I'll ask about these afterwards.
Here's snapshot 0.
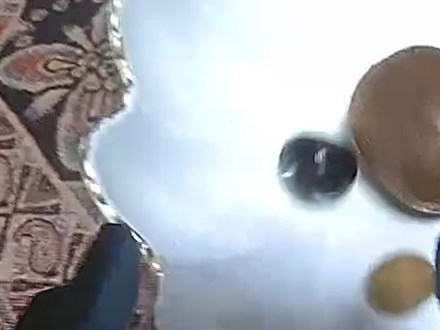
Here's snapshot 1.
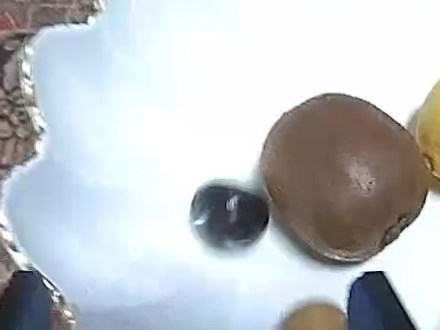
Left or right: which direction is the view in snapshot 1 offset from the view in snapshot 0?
right
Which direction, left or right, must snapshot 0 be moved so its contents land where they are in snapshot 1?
left
